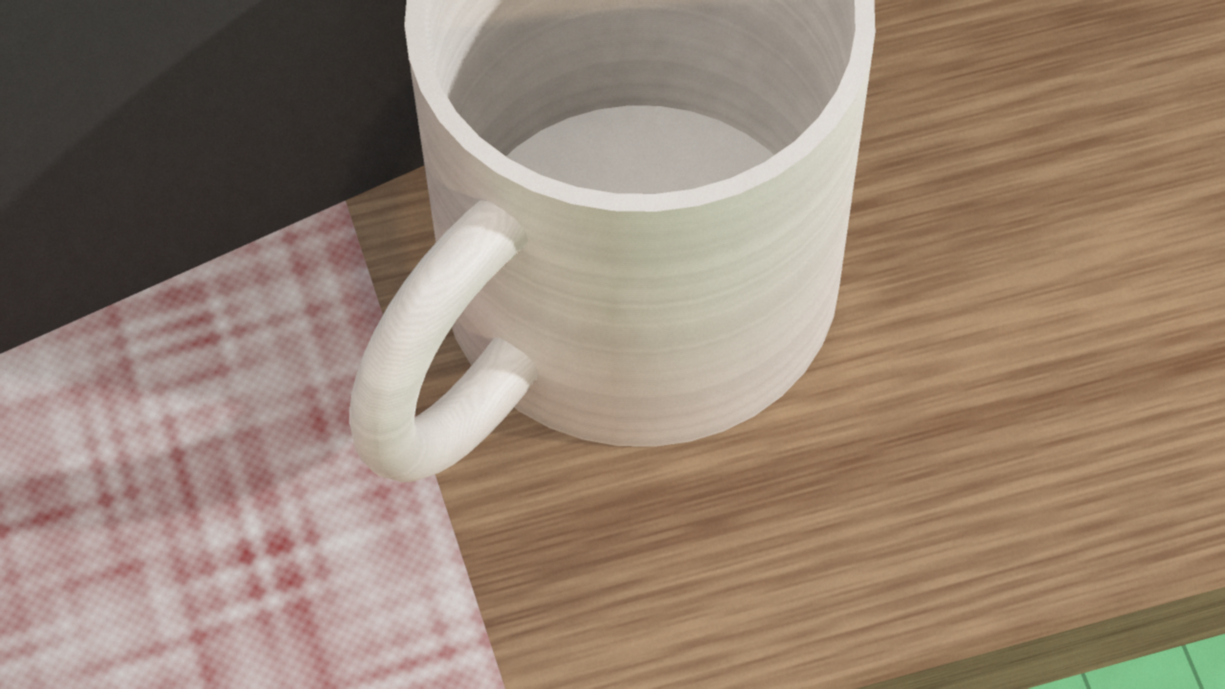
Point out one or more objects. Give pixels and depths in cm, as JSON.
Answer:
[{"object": "mug", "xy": [609, 269], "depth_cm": 37.1}]

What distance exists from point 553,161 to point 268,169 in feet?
0.176

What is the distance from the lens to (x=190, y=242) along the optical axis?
435 millimetres

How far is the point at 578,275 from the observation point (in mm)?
374

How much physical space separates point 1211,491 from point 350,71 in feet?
0.544

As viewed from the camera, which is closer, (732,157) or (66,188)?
(66,188)

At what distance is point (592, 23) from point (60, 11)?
101 mm

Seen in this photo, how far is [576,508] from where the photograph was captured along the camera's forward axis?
0.419 m

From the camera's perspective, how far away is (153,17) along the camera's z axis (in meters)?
0.380

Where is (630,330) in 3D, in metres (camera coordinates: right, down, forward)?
(0.003, -0.002, 0.387)

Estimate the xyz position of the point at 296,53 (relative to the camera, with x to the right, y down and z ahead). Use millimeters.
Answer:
(-53, -49, 405)

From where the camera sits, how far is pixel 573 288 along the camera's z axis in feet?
1.241

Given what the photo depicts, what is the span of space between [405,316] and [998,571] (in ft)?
0.387

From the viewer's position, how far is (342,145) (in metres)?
0.434

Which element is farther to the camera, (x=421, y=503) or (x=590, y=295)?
(x=421, y=503)

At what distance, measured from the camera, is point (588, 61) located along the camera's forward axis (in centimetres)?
43.9

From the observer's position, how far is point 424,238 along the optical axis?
446 millimetres

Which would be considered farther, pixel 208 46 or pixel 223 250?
pixel 223 250
